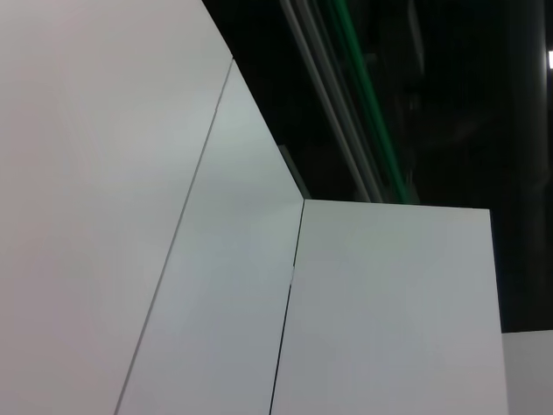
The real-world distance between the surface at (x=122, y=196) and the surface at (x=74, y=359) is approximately 171mm.
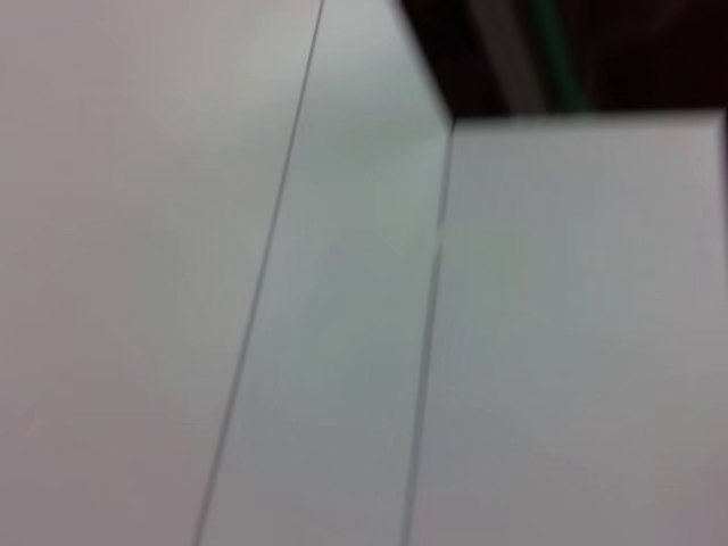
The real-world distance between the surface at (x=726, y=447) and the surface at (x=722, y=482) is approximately 40mm.
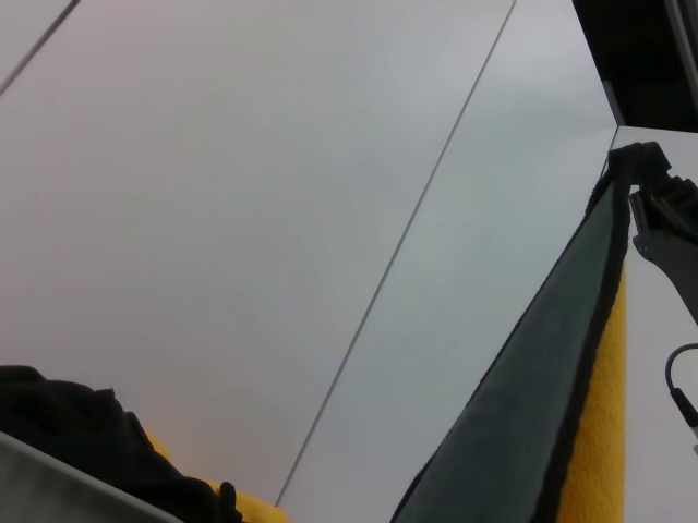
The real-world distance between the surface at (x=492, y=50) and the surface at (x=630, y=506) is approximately 601mm.
